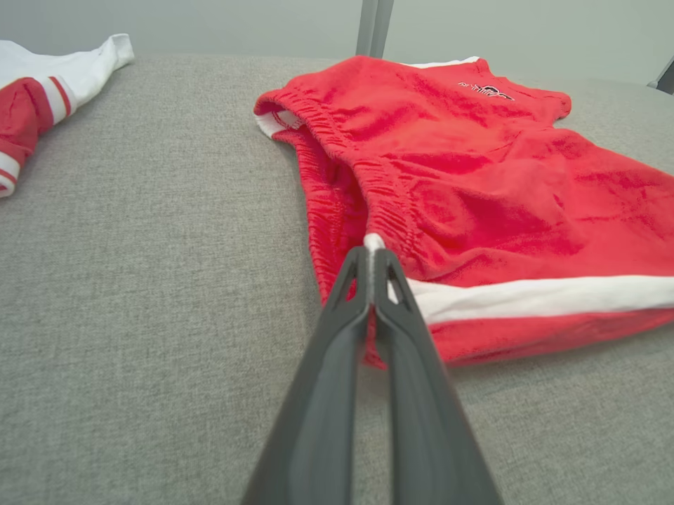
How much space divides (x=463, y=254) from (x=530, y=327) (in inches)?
1.84

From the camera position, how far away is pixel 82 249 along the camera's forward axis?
15.9 centimetres

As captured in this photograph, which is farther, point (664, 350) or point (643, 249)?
point (643, 249)

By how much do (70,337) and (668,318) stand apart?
0.28 m

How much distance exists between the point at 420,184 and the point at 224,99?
0.17m

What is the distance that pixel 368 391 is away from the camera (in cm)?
13.7

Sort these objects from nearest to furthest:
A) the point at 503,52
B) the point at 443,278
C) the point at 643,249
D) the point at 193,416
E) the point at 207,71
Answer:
the point at 193,416, the point at 443,278, the point at 643,249, the point at 207,71, the point at 503,52

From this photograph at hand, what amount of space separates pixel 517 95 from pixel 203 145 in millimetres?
289

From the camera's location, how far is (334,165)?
0.19m

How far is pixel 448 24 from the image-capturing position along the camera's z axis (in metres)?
0.64

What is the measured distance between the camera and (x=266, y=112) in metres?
0.23

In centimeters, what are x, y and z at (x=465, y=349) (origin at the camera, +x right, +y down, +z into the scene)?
(4.8, 3.6, 12.5)

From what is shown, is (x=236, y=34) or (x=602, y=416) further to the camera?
(x=236, y=34)

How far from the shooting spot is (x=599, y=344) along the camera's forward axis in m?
0.16

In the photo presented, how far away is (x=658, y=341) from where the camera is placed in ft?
0.55

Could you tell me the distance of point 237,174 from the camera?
0.20 metres

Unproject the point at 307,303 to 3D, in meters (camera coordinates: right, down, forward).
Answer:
(-0.013, 0.023, 0.155)

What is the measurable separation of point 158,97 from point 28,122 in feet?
0.28

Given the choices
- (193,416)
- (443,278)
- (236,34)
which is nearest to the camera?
(193,416)

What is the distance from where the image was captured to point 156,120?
0.23 m

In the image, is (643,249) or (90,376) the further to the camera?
(643,249)

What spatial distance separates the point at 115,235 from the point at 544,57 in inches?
37.15

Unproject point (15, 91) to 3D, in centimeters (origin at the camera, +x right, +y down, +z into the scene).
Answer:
(-16.9, -8.5, 17.9)
